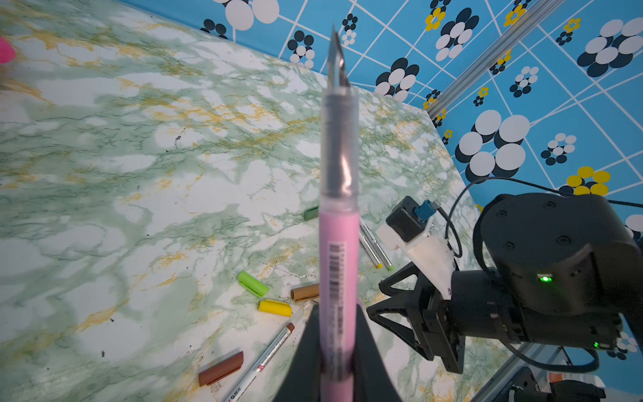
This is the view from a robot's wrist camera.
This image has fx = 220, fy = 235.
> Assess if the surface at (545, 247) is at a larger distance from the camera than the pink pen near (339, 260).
Yes.
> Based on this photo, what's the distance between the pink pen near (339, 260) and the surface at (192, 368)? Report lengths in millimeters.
265 millimeters.
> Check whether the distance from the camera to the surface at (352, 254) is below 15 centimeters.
Yes.
